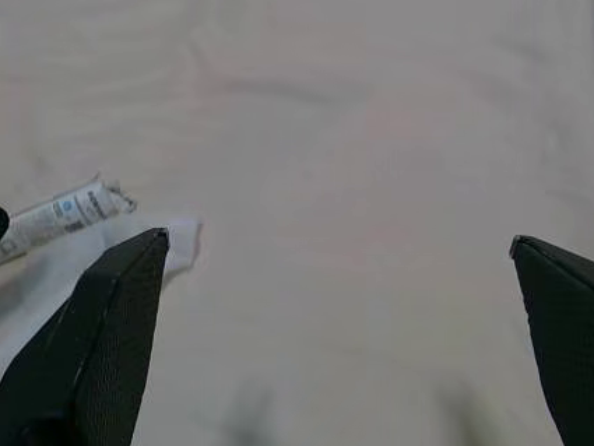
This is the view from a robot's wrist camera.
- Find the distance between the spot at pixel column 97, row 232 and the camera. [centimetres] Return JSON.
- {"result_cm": 30.2}
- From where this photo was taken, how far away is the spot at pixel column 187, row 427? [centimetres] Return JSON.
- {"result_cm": 22.8}
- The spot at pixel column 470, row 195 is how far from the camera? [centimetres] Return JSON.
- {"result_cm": 28.1}
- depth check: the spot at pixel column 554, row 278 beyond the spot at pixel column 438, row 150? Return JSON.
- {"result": false}
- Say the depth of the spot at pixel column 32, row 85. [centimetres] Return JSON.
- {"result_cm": 40.9}
